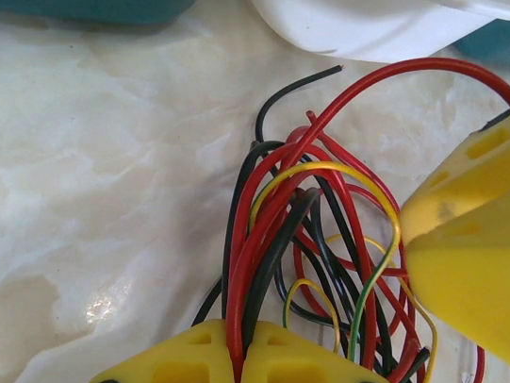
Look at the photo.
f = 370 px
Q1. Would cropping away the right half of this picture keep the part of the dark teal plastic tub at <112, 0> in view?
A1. yes

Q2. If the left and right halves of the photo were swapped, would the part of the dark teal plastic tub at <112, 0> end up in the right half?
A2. yes

